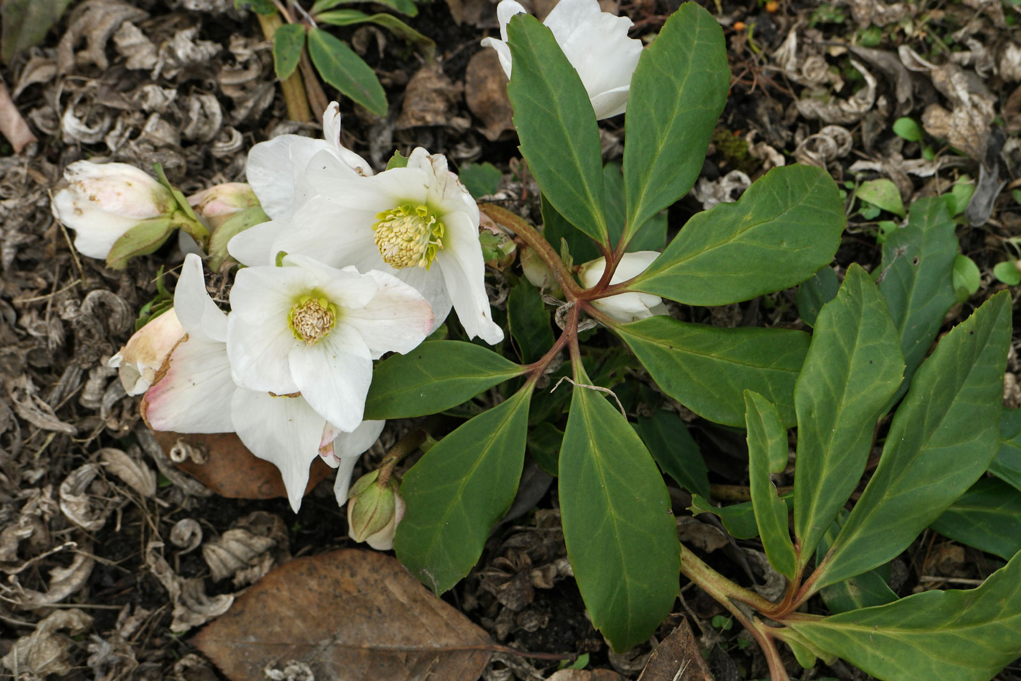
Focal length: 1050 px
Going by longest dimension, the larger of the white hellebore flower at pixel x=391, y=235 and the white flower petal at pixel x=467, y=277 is the white hellebore flower.
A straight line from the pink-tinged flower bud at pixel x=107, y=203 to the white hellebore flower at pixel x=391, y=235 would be 0.11 metres long.
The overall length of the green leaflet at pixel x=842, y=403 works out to 0.08 metres.
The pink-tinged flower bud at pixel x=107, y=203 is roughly 0.03 metres across.
